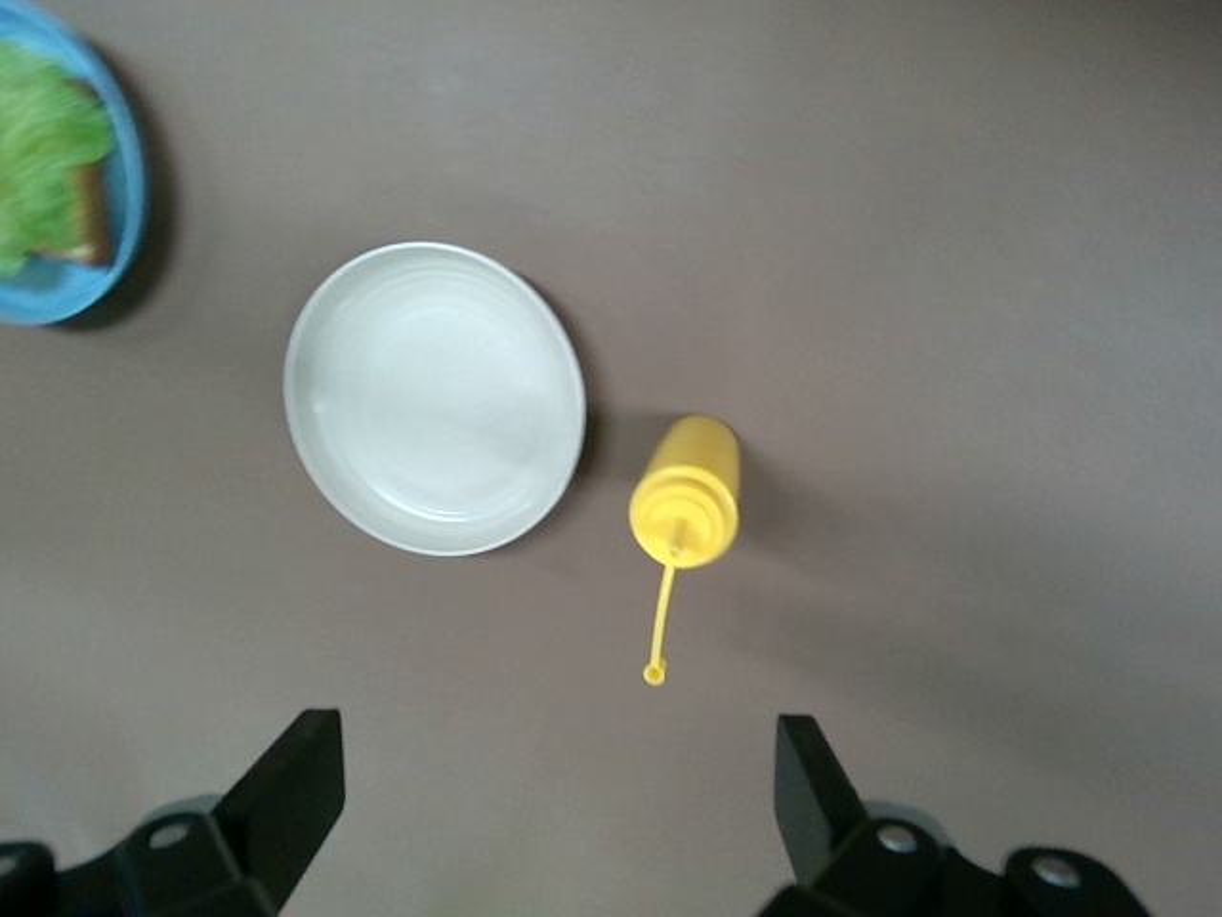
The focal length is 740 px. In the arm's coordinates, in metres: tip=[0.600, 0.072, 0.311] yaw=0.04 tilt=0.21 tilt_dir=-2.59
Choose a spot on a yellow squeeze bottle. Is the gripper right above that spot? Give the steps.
Yellow squeeze bottle: pixel (684, 497)
Going straight down, the gripper lands at: (655, 521)
Error right in the image ~ 0.011 m
Error up in the image ~ 0.010 m
Image right, in the arm's axes = (cos(yaw), sin(yaw)) = (cos(0.04), sin(0.04)) = (0.999, 0.040)
Image up, in the arm's axes = (-sin(yaw), cos(yaw)) = (-0.040, 0.999)
Move = error right * image right + error up * image up = 0.011 * (0.999, 0.040) + 0.010 * (-0.040, 0.999) = (0.011, 0.010) m
New position = tip + move = (0.600, 0.072) + (0.011, 0.010) = (0.611, 0.082) m
Distance to move = sqrt(0.011**2 + 0.010**2) = 0.015 m
Lined up (within 0.02 m)? 0.015 < 0.02, so yes
